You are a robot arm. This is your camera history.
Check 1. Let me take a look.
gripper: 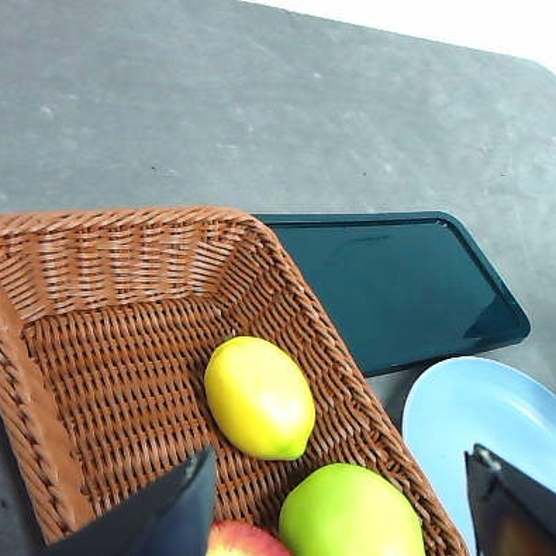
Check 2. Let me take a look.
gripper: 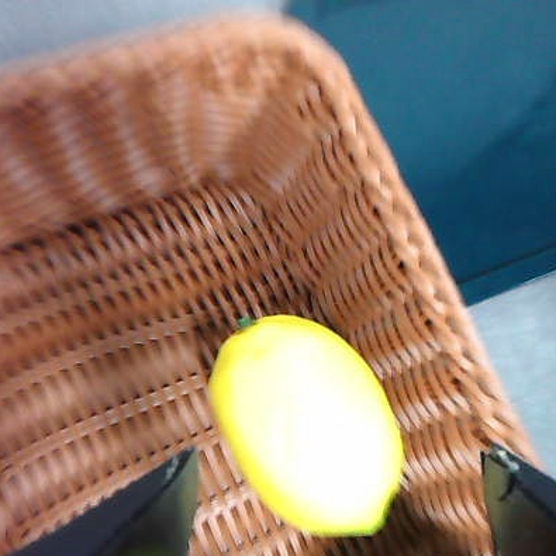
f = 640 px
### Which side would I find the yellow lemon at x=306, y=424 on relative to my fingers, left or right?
left

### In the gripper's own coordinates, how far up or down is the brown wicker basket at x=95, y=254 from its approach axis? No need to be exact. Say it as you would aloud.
sixteen millimetres up

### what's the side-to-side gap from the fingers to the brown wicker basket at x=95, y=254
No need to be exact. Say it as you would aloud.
ninety-five millimetres to the left

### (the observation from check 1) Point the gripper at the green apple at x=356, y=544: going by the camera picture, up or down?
down

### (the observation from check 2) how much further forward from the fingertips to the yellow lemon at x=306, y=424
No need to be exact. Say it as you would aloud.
sixty millimetres

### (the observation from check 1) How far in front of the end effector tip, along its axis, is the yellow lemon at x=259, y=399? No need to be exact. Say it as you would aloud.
two hundred one millimetres

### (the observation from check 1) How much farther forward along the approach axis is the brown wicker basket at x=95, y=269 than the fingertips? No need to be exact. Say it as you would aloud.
two hundred sixty-seven millimetres

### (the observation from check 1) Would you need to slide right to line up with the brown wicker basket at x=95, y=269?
no

